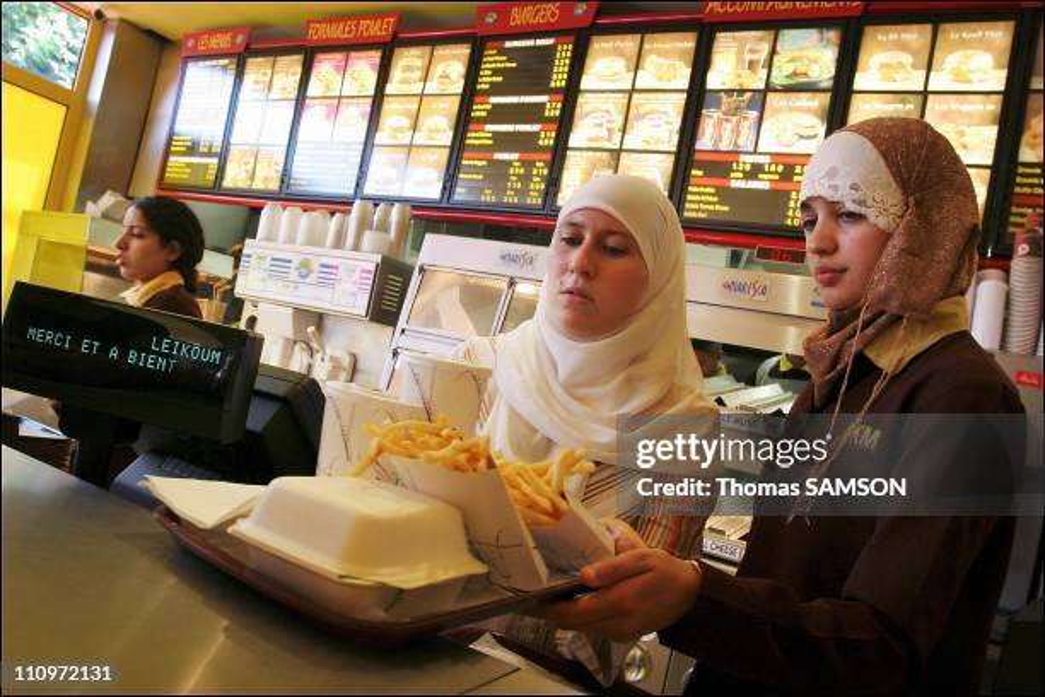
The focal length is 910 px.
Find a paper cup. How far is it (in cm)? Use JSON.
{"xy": [354, 422], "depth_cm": 88.0}
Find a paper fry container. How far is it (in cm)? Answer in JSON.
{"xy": [482, 520], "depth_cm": 70.9}
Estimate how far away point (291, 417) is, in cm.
98.1
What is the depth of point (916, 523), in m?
0.892
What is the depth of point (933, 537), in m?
0.881
